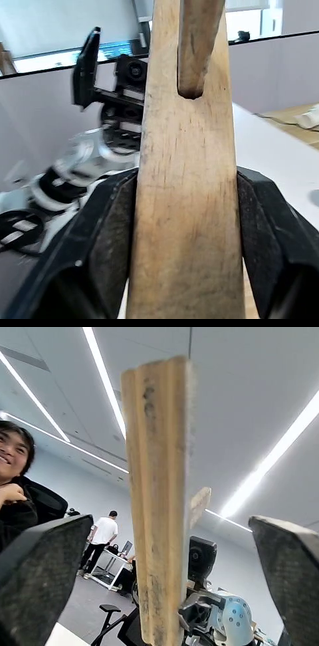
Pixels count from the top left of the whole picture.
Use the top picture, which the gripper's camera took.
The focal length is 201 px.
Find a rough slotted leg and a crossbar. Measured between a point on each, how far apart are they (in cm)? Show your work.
Rough slotted leg: at (185, 133), depth ≈ 8.7 cm
Crossbar: at (199, 39), depth ≈ 6.9 cm
Gap in the image plane ≈ 2.9 cm
Depth gap = 8.7 - 6.9 = 1.8 cm
Straight-line distance = √(gap in the image plane² + depth gap²) = √(2.9² + 1.8²) = 3.4 cm
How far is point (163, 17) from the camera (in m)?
0.11
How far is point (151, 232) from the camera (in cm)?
7.4
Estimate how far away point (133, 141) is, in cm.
24.6
